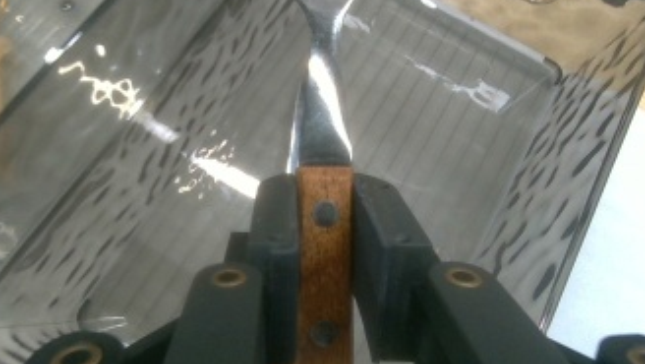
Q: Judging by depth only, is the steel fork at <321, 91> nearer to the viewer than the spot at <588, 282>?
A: yes
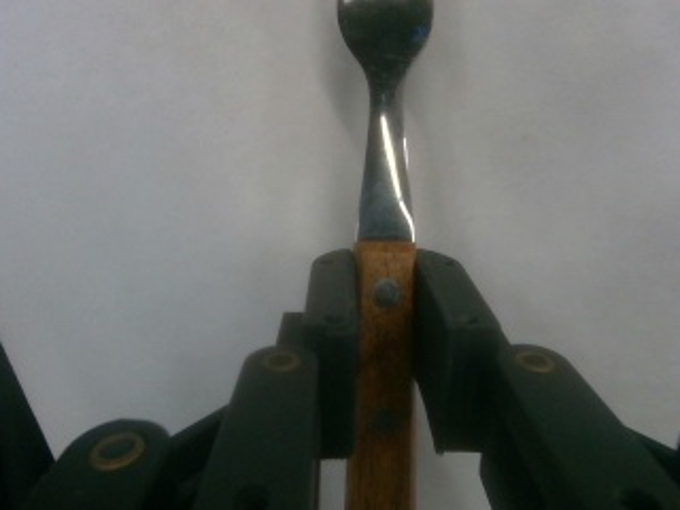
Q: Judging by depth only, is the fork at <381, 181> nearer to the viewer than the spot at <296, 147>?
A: yes
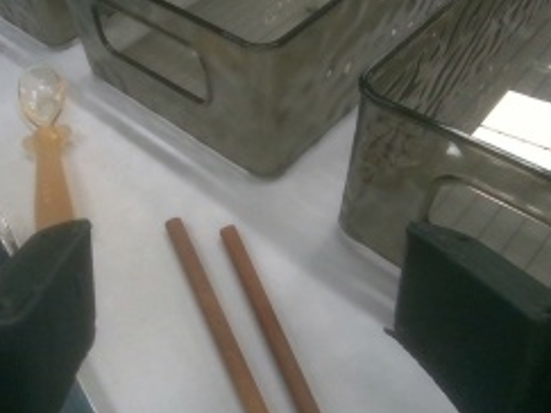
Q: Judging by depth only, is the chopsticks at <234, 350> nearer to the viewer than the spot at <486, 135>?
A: yes
